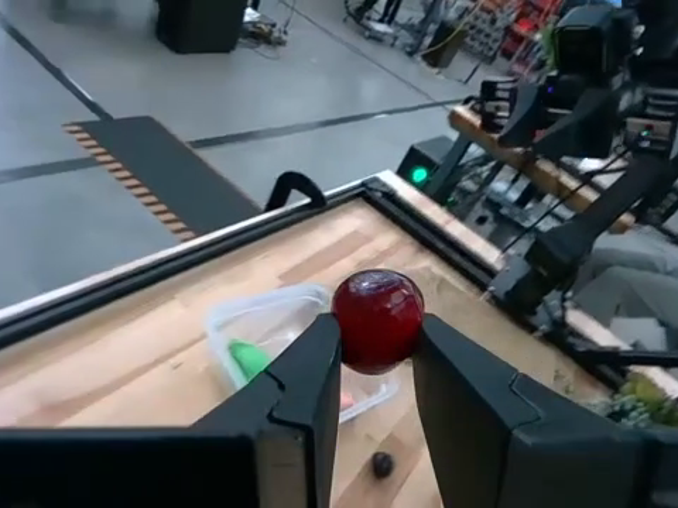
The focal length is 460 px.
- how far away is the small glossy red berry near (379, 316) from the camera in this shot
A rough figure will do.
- about 10 cm
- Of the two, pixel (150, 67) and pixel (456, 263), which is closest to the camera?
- pixel (456, 263)
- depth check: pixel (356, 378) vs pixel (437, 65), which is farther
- pixel (437, 65)
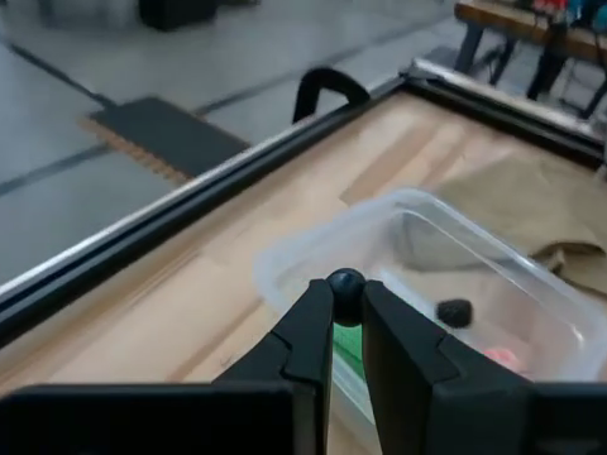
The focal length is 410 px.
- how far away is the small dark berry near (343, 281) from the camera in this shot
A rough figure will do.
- about 11 cm
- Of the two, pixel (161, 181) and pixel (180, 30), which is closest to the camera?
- pixel (161, 181)
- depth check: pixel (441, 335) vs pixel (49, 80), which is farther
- pixel (49, 80)
